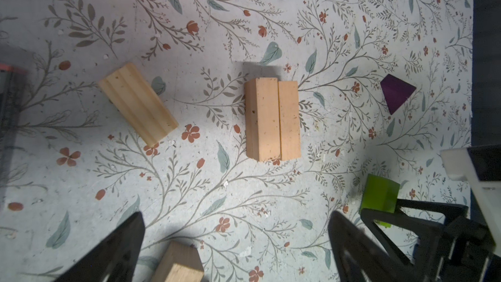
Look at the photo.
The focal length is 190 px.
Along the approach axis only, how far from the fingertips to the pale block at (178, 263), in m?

approximately 0.024 metres

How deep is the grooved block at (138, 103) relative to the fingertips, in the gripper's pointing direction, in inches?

approximately 3.0 inches

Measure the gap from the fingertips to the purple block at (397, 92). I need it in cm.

approximately 32.1 centimetres

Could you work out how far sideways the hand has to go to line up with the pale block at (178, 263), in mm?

46 millimetres left

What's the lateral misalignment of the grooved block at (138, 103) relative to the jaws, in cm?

7.6 centimetres left

